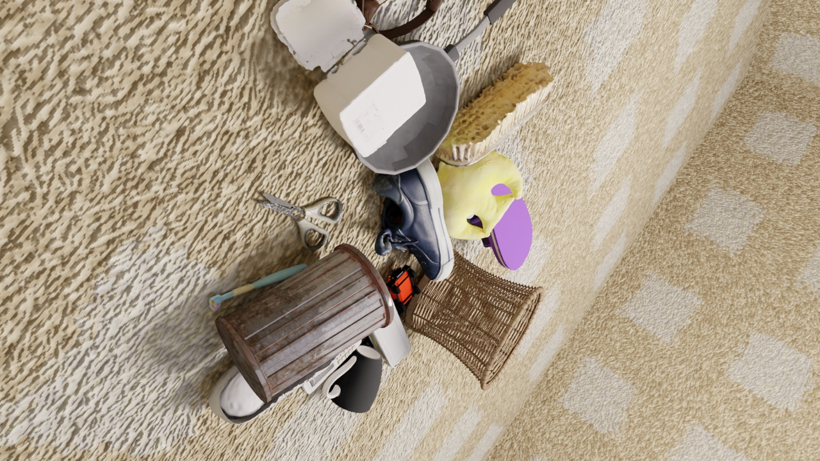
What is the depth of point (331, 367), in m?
0.990
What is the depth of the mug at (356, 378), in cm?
104.9
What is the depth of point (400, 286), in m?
1.026
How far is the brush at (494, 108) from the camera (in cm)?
97.3
